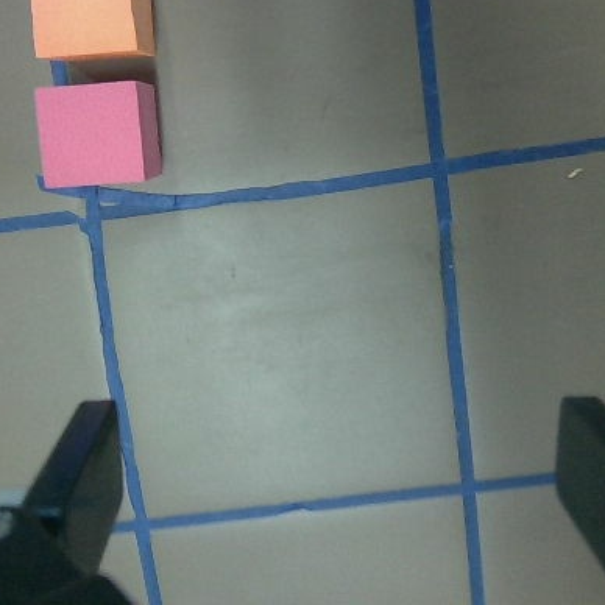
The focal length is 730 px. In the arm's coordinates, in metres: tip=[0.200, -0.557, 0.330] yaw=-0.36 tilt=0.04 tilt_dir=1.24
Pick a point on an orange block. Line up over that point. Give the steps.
Orange block: at (92, 8)
Where the gripper would land: (316, 205)
Error right in the image ~ -0.126 m
Error up in the image ~ 0.122 m
Image right, in the arm's axes = (cos(yaw), sin(yaw)) = (cos(-0.36), sin(-0.36)) = (0.936, -0.352)
Image up, in the arm's axes = (-sin(yaw), cos(yaw)) = (0.352, 0.936)
Move = error right * image right + error up * image up = -0.126 * (0.936, -0.352) + 0.122 * (0.352, 0.936) = (-0.075, 0.159) m
Goal = tip + move = (0.200, -0.557) + (-0.075, 0.159) = (0.125, -0.398) m
Distance to move = sqrt((-0.075)**2 + 0.159**2) = 0.176 m
Lined up before moving (within 0.02 m)? 0.176 >= 0.02, so no
